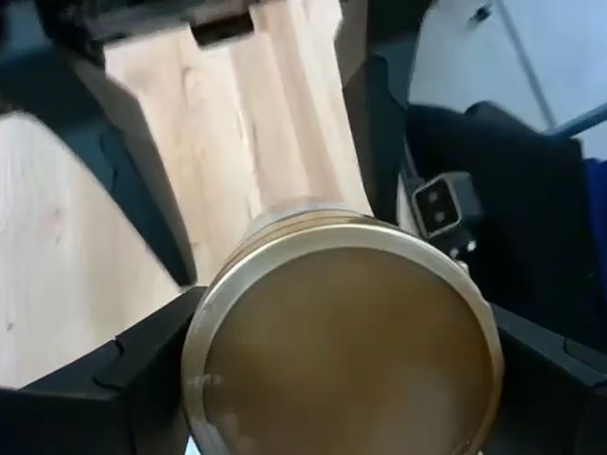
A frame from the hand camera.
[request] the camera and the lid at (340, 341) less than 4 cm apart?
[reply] No.
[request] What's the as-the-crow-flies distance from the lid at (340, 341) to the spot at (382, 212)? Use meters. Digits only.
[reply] 0.064
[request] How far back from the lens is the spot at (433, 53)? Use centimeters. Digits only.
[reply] 184.3
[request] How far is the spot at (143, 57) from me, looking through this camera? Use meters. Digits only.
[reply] 0.329
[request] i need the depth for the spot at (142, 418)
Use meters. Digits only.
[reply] 0.063
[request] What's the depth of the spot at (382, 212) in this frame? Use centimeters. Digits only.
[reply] 12.9
